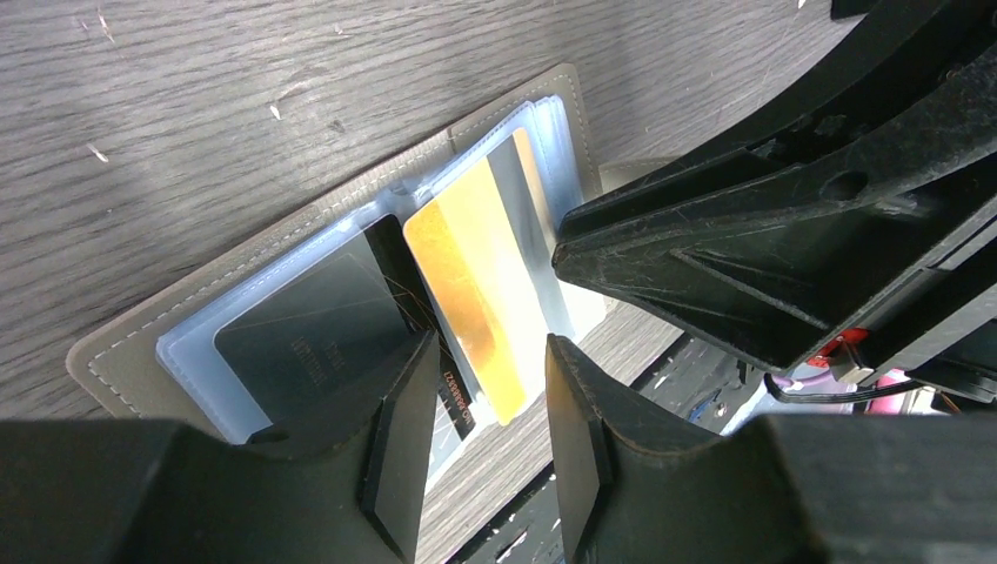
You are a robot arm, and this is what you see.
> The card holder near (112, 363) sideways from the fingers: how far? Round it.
8 centimetres to the left
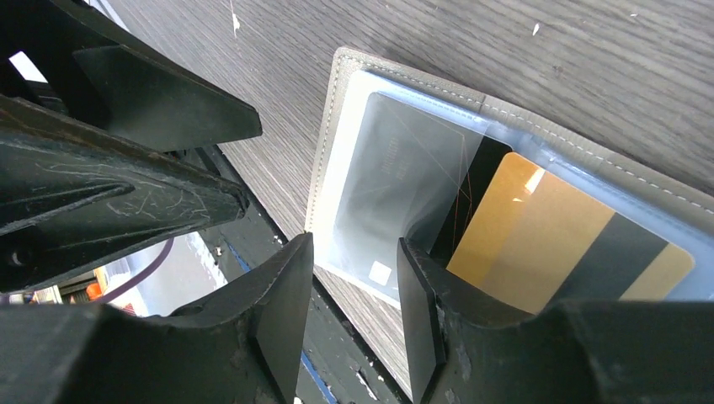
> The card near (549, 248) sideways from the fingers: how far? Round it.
6 centimetres to the right
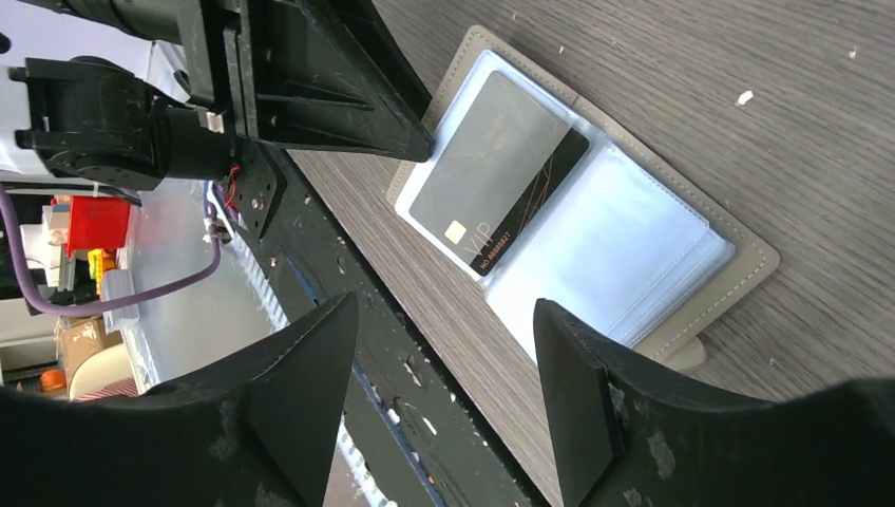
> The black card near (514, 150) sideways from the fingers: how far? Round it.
3 centimetres to the right
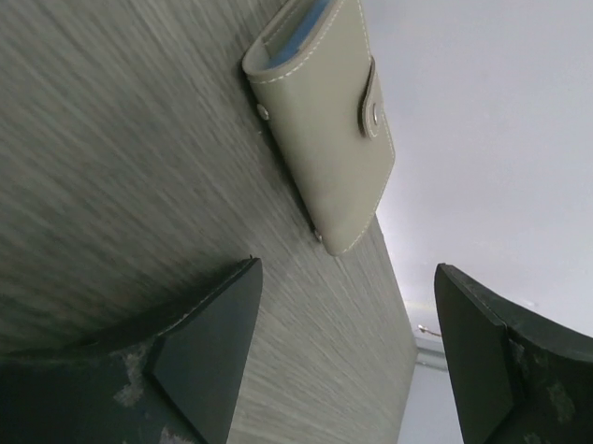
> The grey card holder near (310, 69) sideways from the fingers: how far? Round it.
1 centimetre to the left
